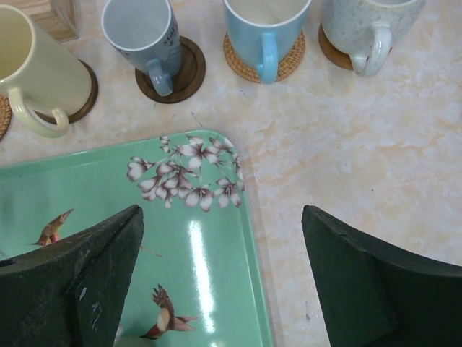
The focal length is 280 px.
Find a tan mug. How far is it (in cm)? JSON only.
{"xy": [44, 79], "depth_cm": 28.1}
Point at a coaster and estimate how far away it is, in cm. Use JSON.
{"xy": [188, 79], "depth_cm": 34.7}
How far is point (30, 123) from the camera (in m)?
0.274
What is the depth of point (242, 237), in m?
0.321
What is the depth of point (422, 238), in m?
0.311
